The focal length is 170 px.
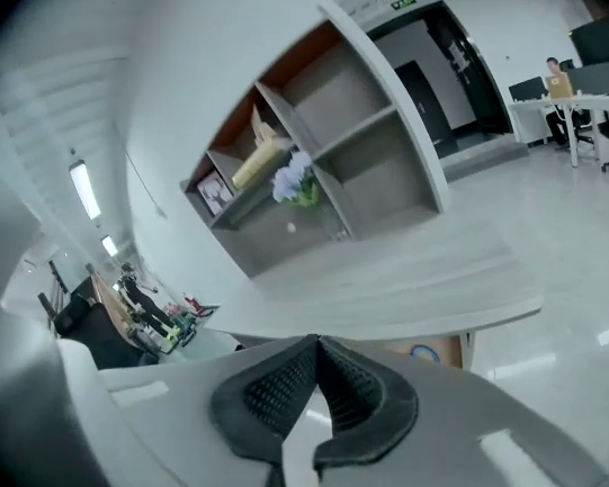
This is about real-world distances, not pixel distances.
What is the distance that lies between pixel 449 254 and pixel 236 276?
54.14 inches

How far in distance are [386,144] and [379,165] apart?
0.223 ft

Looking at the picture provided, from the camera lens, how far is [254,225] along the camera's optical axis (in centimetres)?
84.0

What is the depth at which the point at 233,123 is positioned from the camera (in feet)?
1.637

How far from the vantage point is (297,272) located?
0.582 meters

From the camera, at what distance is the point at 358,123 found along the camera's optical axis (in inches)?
17.11

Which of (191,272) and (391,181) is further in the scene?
(191,272)

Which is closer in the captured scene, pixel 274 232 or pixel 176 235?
pixel 274 232

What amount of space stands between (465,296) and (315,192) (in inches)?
16.46

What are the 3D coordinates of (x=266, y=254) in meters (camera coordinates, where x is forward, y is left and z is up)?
(0.915, 0.209, -0.060)

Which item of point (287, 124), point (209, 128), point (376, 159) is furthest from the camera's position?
point (209, 128)

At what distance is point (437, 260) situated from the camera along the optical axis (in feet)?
0.806

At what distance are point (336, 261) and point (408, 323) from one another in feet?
0.981

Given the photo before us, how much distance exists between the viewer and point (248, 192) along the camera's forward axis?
64.7 centimetres

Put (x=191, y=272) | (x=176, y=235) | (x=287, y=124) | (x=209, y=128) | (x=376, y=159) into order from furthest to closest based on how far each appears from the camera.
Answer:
(x=191, y=272)
(x=176, y=235)
(x=209, y=128)
(x=376, y=159)
(x=287, y=124)

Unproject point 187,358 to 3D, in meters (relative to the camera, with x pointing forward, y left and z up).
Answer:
(1.562, 1.407, -1.323)

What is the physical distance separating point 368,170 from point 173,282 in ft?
11.802

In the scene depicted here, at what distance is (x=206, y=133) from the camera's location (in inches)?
27.84

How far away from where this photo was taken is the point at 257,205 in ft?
2.513

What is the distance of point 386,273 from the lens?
0.305 metres

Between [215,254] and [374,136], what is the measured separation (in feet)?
4.376

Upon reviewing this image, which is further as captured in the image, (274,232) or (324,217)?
(274,232)

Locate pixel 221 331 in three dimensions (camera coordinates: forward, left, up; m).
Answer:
(0.527, 0.296, -0.303)
